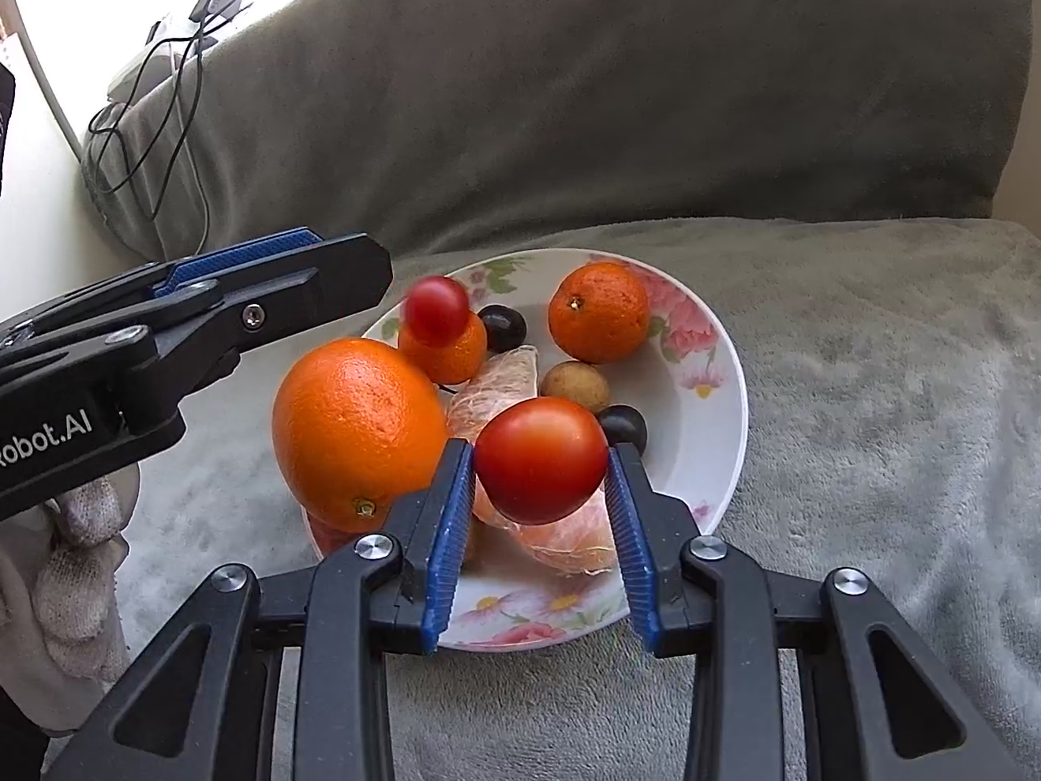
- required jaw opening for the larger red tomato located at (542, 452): 3.1 cm.
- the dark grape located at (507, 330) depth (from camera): 21.4 cm.
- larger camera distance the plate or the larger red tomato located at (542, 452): The plate.
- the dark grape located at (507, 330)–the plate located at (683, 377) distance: 7.9 cm.
